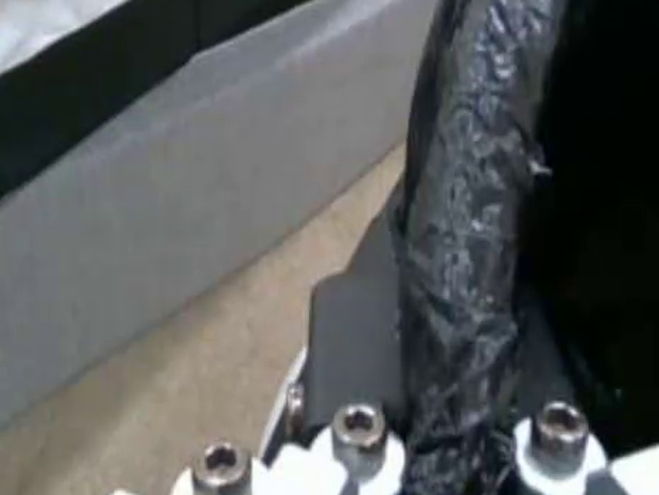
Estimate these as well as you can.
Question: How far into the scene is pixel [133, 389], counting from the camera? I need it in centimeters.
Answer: 61.9 cm.

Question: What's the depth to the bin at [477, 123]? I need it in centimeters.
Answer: That's 10.9 cm.

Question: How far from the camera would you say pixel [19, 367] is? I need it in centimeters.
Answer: The depth is 55.8 cm.

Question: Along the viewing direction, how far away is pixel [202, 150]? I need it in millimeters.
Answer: That's 601 mm.

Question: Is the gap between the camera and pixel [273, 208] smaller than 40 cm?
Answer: no

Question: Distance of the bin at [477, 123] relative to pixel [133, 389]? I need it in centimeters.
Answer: Estimated: 55.7 cm.

